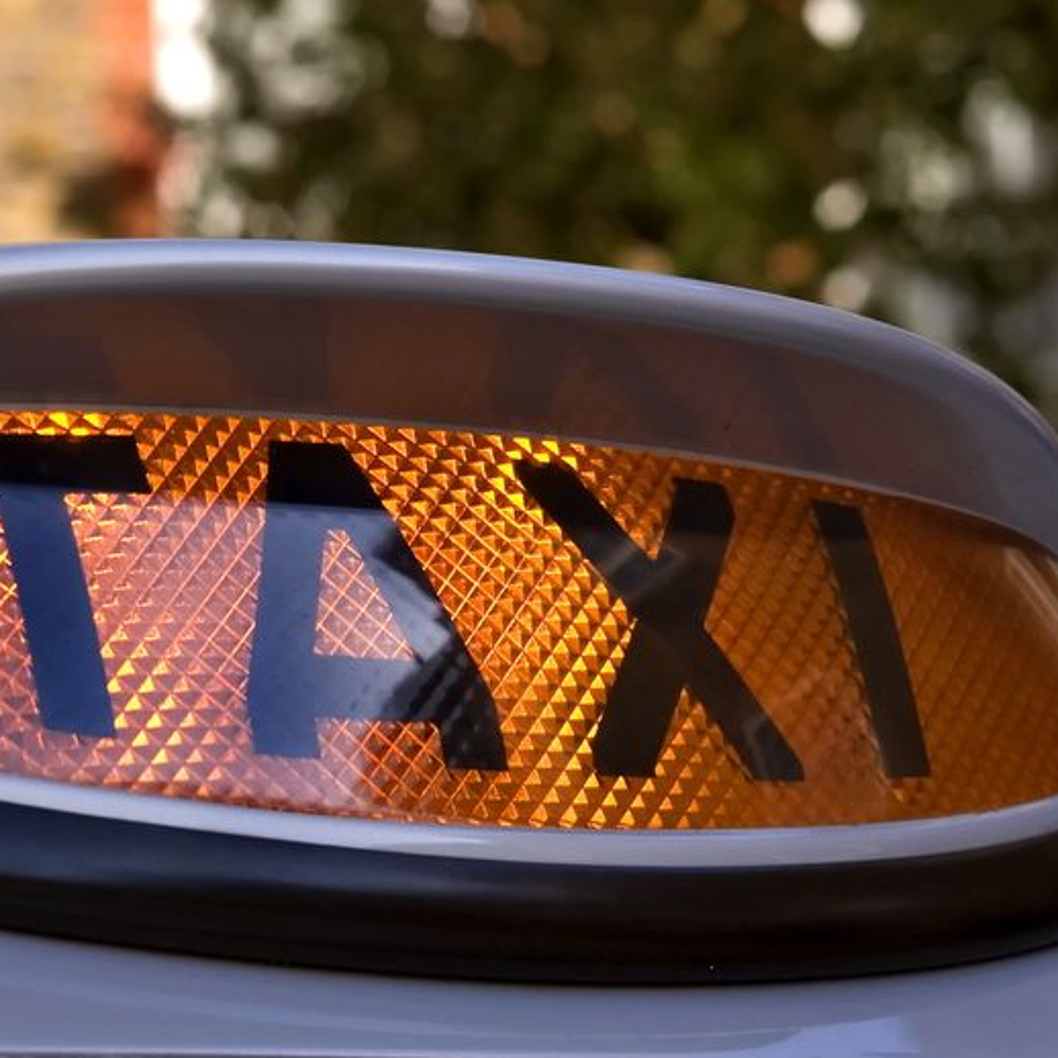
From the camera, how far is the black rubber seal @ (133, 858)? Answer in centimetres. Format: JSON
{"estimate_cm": 118.9}
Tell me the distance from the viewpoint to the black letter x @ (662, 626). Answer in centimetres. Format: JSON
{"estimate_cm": 125.5}
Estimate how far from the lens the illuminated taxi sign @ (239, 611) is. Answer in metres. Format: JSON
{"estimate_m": 1.209}
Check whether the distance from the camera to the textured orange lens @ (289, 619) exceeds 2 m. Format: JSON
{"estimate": false}
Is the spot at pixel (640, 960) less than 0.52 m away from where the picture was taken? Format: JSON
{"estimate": false}
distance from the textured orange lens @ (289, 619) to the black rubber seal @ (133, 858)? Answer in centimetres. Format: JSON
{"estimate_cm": 8.0}
